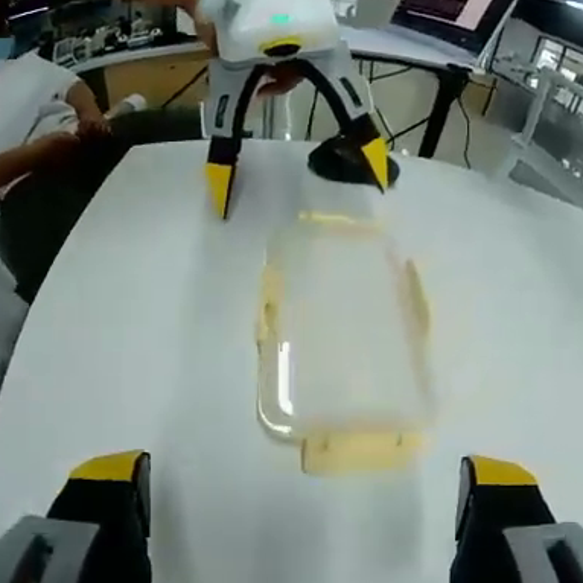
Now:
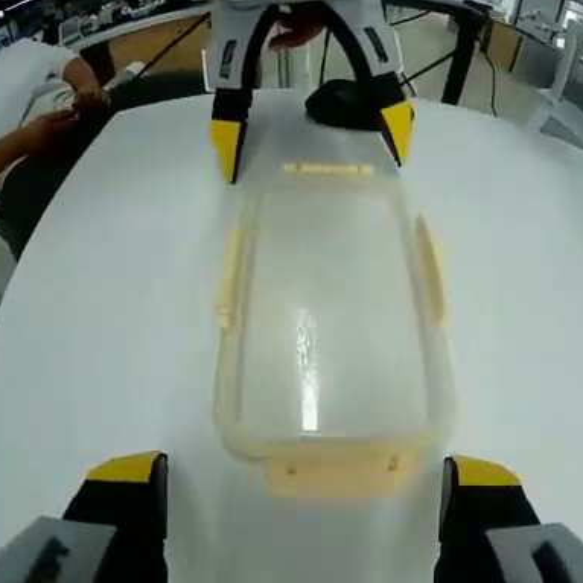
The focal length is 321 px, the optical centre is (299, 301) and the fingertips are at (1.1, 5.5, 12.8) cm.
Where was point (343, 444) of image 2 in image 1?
[363, 424]
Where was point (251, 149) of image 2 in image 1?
[241, 191]
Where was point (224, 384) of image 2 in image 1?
[265, 381]
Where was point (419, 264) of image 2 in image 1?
[407, 295]
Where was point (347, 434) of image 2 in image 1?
[369, 414]
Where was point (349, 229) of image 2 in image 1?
[349, 268]
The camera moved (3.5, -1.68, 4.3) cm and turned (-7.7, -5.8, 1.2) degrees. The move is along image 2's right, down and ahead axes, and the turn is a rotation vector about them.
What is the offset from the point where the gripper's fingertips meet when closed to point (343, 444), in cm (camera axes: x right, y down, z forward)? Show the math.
Same point in image 1: (363, 424)
Lens distortion: large, but it mostly cancels out here
Corrected for the turn = (363, 424) rotated by (7.7, 5.8, -1.2) degrees = (396, 377)
Shift in y = 377 − 444 = -67 px
Pixels from centre = 377 − 301 = 76 px
Depth = (focal length × move down − pixels from centre × move ahead) ÷ shift = (321 × (-1.68) − 76 × 4.3) ÷ (-67) = (-539.28 − 326.8) ÷ (-67) = -866.08 ÷ (-67) = 12.9 cm
Right of the camera ≈ 1.9 cm
Down from the camera ≈ 6.2 cm
From the fingertips = (right, down, depth) − fingertips = (1.9, 6.2, 12.9) − (1.1, 5.5, 12.8) = (0.8, 0.7, 0.1) cm
Would the fingertips close on that exact spot? yes
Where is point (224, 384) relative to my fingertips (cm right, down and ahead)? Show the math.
Same point in image 1: (265, 381)
Lens distortion: small
Corrected for the turn = (265, 381) rotated by (7.7, 5.8, -1.2) degrees = (299, 336)
Shift in x = 299 − 224 = 75 px
Pixels from centre = 299 − 299 = 0 px
Depth = (focal length × move right − pixels from centre × move ahead) ÷ shift = (321 × 3.5 − 0 × 4.3) ÷ 75 = (1123.5 − 0) ÷ 75 = 1123.5 ÷ 75 = 15.0 cm
Right of the camera ≈ -3.6 cm
Down from the camera ≈ 4.0 cm
From the fingertips = (right, down, depth) − fingertips = (-3.6, 4.0, 15.0) − (1.1, 5.5, 12.8) = (-4.7, -1.5, 2.2) cm
Would the fingertips close on that exact spot? no
